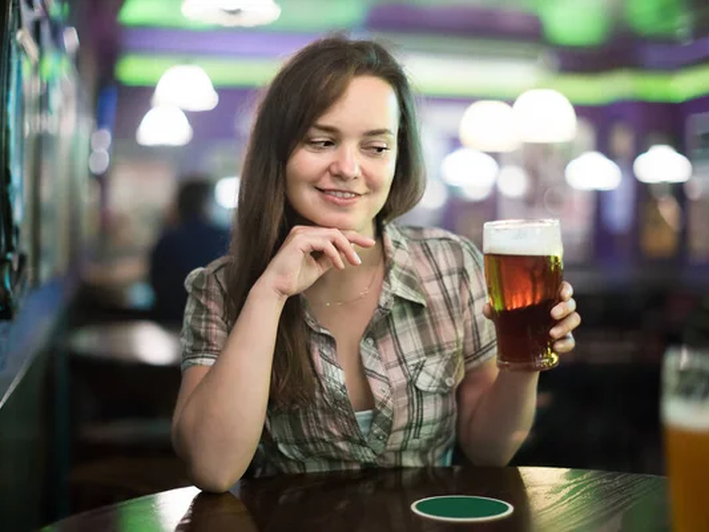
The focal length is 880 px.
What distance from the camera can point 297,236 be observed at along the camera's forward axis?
1.70 meters

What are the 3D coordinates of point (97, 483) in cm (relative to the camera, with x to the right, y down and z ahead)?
(-81, 68, 278)

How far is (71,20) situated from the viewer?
474cm

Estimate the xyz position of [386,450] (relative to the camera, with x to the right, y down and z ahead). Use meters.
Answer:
(0.07, 0.38, 1.82)

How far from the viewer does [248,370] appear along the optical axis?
162 cm

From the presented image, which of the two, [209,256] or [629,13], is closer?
[209,256]

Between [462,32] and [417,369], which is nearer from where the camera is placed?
[417,369]

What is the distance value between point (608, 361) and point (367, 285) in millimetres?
3353

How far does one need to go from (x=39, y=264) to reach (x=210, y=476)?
2.09 meters

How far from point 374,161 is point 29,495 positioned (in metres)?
1.65

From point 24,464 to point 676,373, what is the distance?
2.14m

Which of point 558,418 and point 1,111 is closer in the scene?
point 1,111

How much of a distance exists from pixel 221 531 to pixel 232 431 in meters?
0.36

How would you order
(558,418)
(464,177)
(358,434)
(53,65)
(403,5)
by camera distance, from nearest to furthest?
(358,434) → (53,65) → (558,418) → (403,5) → (464,177)

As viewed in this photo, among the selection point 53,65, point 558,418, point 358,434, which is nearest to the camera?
point 358,434

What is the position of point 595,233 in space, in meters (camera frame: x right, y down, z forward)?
(2.92, -0.40, 10.68)

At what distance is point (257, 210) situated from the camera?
193 cm

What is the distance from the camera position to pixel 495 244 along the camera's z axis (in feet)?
4.88

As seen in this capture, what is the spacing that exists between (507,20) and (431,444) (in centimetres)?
735

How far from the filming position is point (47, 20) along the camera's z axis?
122 inches

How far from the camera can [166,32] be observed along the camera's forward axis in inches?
350

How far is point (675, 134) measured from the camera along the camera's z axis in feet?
33.8

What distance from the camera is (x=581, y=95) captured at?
10564 millimetres
